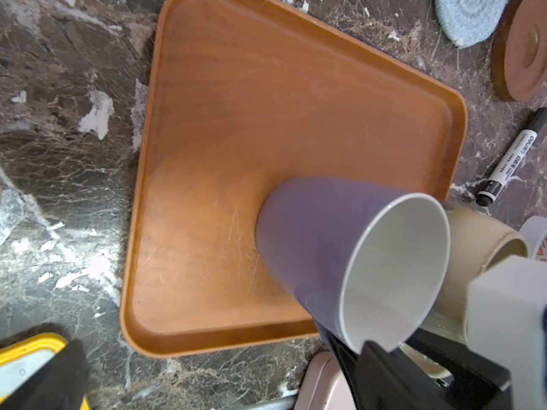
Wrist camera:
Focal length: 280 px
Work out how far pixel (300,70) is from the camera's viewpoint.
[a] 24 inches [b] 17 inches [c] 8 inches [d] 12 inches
[c]

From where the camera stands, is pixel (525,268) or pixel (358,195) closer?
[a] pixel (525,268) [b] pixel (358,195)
[a]

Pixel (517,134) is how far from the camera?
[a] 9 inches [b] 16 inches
[b]

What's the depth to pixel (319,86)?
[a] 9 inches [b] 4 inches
[a]

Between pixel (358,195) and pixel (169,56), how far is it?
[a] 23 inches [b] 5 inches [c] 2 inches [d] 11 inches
[b]

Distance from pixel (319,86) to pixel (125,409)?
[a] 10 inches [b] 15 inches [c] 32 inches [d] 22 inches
[a]

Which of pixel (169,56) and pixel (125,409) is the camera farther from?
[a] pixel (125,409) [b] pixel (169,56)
[a]

